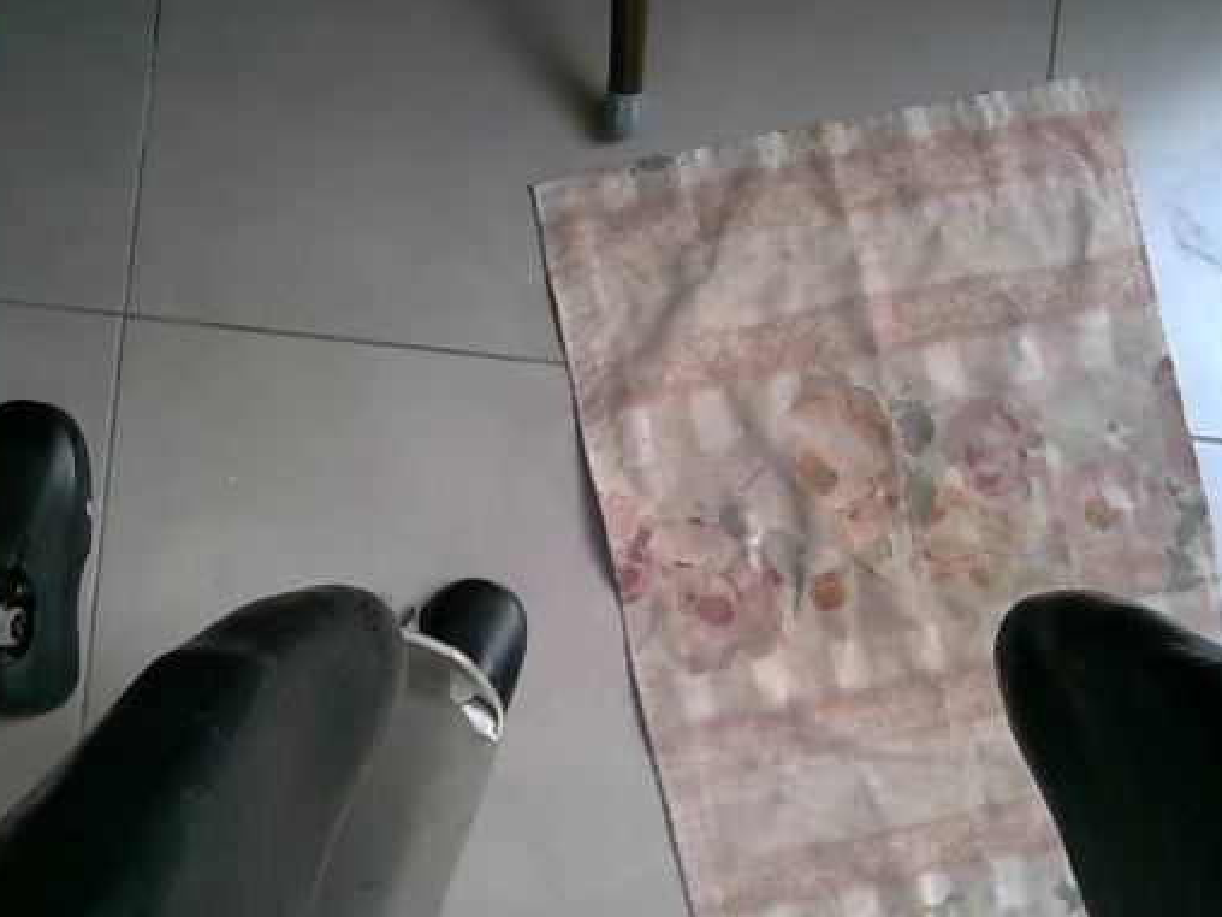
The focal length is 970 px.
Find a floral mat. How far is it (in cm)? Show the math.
Position in the image: (891, 535)
Edges: (630, 656), (1211, 531)
Span in the image = sqrt((1211 - 630)^2 + (656 - 531)^2) = 594 px
True span ≈ 40.1 cm
Distance = focal length * true span / span in the image = 970 * 40.1 / 594 = 65.5 cm
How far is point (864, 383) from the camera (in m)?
0.639
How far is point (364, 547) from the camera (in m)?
0.626
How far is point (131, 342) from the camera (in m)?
0.622
